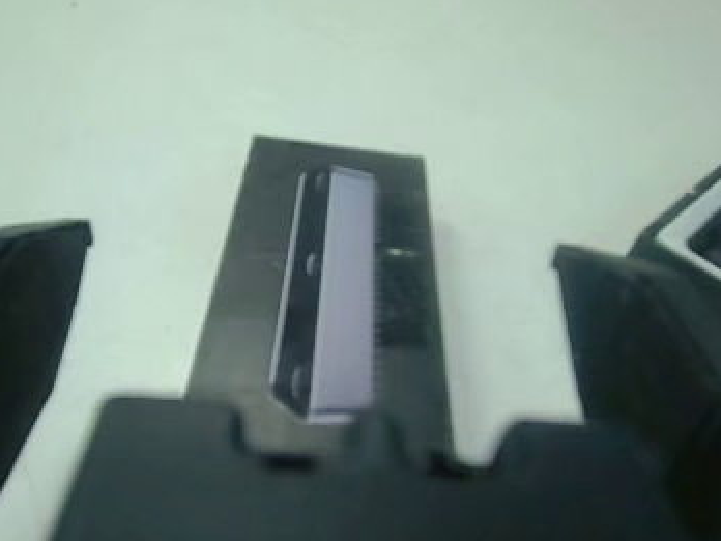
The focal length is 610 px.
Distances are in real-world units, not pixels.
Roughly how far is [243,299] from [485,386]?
70 millimetres

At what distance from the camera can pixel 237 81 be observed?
0.867 feet

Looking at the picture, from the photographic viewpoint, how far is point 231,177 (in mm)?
215

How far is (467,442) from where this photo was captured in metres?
0.151

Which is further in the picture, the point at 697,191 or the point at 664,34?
the point at 664,34

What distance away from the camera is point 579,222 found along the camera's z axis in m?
0.226

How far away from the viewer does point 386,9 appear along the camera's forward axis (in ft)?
1.137

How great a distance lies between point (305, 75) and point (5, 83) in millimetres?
124

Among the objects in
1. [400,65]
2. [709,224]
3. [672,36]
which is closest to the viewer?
[709,224]

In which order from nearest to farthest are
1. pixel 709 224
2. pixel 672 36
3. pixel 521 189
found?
pixel 709 224 < pixel 521 189 < pixel 672 36

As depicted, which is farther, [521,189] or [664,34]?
[664,34]

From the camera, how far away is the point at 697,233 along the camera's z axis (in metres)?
0.193

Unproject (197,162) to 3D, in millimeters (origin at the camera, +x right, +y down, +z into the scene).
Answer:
(-58, -39, 218)

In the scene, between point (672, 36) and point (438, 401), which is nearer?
point (438, 401)

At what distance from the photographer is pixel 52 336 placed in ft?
0.309

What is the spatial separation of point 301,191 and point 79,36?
0.174m

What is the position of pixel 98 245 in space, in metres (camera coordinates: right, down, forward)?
(-0.079, -0.008, 0.181)

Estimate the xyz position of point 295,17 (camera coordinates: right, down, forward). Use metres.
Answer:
(-0.034, -0.131, 0.322)

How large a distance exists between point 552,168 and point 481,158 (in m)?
0.028

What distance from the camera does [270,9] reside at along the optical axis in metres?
0.325

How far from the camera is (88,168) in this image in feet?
0.678

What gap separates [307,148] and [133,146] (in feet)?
0.243

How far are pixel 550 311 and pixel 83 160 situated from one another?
6.43 inches
